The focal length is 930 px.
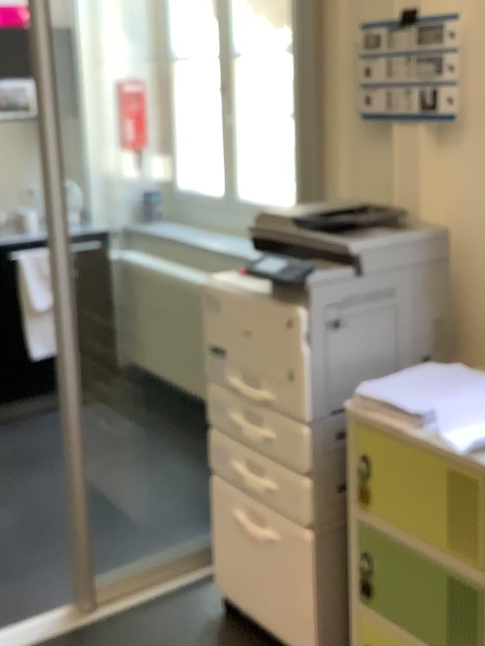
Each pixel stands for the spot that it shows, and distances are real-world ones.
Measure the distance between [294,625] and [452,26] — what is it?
5.70 feet

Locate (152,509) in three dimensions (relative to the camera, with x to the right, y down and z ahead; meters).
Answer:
(-0.34, 0.71, 3.59)

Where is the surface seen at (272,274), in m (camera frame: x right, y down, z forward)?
(0.08, -0.13, 2.44)

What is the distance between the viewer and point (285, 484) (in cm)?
255

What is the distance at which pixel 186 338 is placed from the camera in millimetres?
4657

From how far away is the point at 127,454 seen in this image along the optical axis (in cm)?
416

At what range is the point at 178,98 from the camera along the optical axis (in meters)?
4.76

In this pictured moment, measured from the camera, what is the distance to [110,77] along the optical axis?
15.9ft

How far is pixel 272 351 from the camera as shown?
2.46 meters

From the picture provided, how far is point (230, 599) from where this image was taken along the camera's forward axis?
2848mm

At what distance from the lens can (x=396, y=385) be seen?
7.72 feet

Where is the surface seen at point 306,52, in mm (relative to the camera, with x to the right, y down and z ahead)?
(217, -911, 3069)

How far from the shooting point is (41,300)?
15.0 ft

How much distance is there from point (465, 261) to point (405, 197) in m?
0.27
